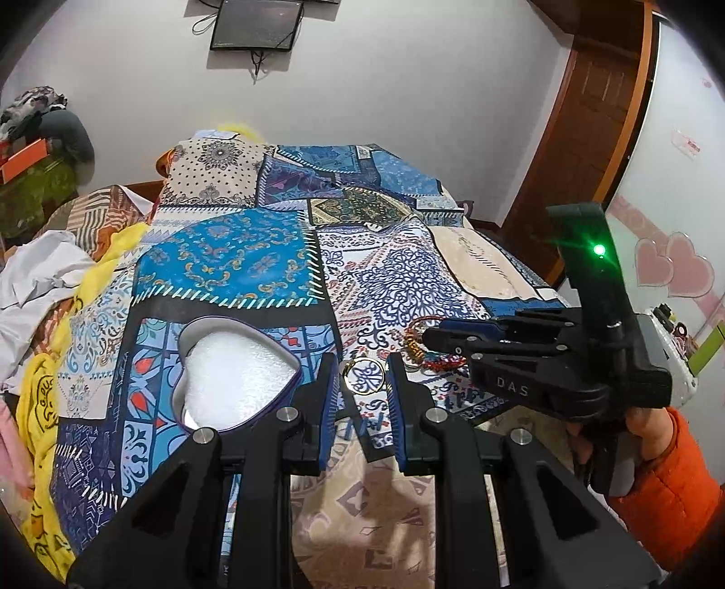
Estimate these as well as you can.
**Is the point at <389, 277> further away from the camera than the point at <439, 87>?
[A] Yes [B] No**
[B] No

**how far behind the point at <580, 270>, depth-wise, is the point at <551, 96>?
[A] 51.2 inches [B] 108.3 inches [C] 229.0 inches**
[A] 51.2 inches

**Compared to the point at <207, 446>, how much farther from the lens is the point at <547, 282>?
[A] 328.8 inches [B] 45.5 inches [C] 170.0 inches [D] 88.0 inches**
[B] 45.5 inches

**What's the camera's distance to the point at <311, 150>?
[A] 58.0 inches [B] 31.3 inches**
[B] 31.3 inches

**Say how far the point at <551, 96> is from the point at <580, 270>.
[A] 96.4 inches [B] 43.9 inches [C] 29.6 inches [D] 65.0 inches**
[A] 96.4 inches

